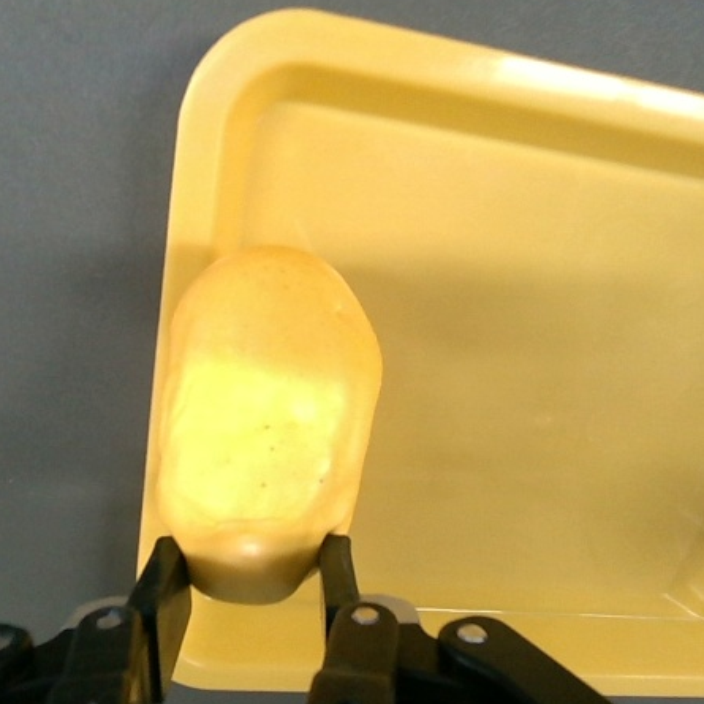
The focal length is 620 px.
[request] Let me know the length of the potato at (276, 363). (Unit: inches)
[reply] 3.5
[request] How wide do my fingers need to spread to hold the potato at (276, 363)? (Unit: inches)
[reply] 2.0
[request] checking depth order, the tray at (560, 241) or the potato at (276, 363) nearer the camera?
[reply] potato
